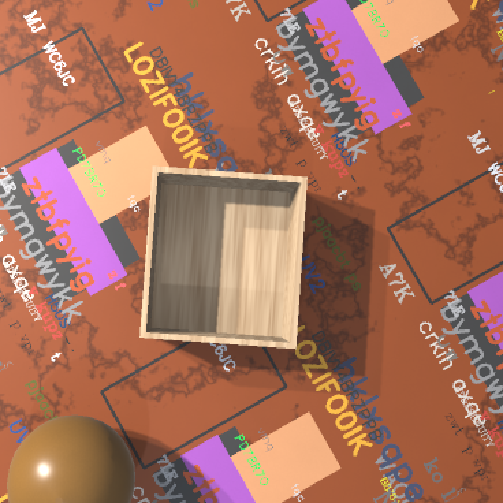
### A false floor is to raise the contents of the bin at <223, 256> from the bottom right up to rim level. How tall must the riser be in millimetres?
31

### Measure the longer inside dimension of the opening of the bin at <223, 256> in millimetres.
72

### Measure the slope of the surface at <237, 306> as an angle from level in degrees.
0

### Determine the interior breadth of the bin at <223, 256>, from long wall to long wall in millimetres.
65

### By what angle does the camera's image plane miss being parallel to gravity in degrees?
84

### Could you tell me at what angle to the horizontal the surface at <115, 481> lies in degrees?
53

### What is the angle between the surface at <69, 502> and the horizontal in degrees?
9

